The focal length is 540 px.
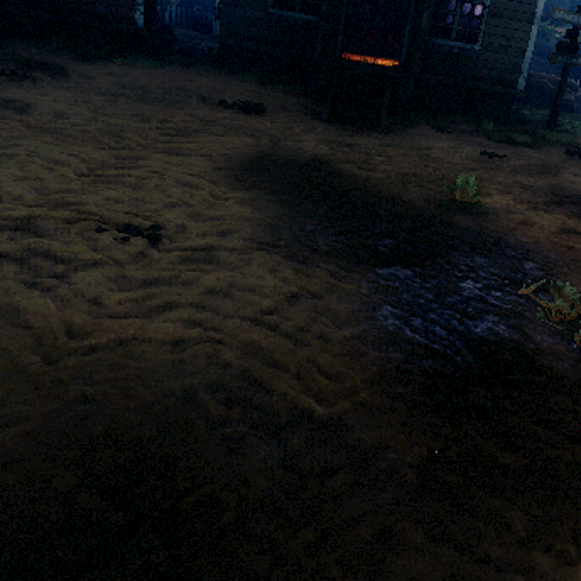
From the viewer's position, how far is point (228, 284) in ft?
13.1

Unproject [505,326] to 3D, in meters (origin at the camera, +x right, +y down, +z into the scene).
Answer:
(1.56, 0.26, 3.81)

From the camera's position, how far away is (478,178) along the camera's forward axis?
781cm

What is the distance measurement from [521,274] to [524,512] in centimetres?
275

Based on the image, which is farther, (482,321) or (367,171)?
(367,171)

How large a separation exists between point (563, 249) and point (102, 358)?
4572mm

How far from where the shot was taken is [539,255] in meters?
5.20

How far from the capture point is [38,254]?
4105mm

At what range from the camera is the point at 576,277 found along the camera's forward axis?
479 centimetres

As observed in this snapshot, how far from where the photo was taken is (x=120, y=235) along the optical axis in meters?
4.47

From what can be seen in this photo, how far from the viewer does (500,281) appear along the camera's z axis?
4512mm

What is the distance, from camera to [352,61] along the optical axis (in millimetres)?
12927

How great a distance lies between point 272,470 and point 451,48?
12650 mm

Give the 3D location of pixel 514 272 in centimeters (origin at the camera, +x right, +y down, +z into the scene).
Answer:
(204, -15, 471)

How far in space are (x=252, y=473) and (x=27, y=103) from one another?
765cm

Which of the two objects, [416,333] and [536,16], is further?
[536,16]

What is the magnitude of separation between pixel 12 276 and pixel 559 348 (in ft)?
11.8

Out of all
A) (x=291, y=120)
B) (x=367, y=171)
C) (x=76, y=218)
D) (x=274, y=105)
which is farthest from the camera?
(x=274, y=105)

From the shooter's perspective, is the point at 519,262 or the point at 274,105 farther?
the point at 274,105

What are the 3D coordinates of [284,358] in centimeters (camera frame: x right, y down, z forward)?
(-1, 37, 323)

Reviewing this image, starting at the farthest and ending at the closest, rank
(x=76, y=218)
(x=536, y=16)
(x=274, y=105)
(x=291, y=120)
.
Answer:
(x=536, y=16) > (x=274, y=105) > (x=291, y=120) > (x=76, y=218)

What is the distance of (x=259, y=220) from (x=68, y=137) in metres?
3.28

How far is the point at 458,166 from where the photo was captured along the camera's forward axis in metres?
8.27
